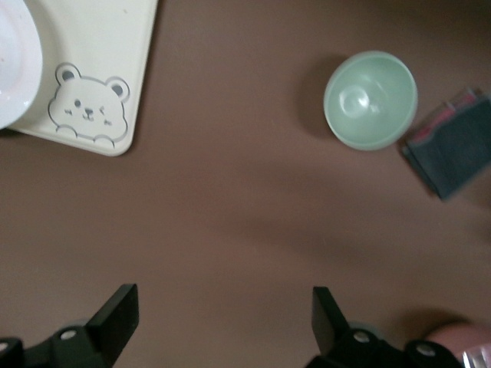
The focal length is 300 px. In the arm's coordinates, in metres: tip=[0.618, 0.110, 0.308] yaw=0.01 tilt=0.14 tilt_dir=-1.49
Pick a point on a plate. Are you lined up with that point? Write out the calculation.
Plate: pixel (21, 54)
Spot straight below the gripper: (236, 172)
Error right in the picture ≈ -0.289 m
Error up in the picture ≈ 0.173 m
Picture right, in the arm's axes = (cos(yaw), sin(yaw)) = (cos(0.01), sin(0.01)) = (1.000, 0.010)
Picture up, in the arm's axes = (-sin(yaw), cos(yaw)) = (-0.010, 1.000)
Move = error right × picture right + error up × picture up = -0.289 × (1.000, 0.010) + 0.173 × (-0.010, 1.000) = (-0.291, 0.170) m
New position = tip + move = (0.618, 0.110) + (-0.291, 0.170) = (0.327, 0.280) m
Distance to move = √((-0.291)² + 0.170²) = 0.337 m
Lined up (within 0.02 m)? 0.337 ≥ 0.02, so no
